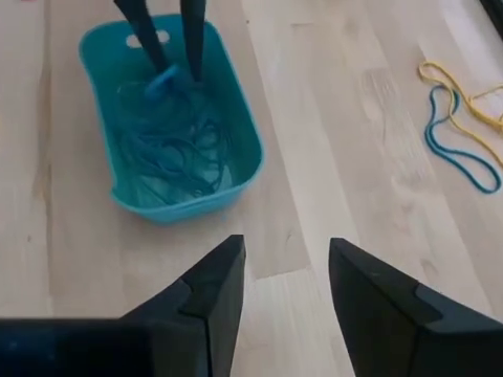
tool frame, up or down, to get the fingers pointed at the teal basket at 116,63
Up.
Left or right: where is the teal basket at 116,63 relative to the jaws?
Left.
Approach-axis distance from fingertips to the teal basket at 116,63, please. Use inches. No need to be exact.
Roughly 8 inches.
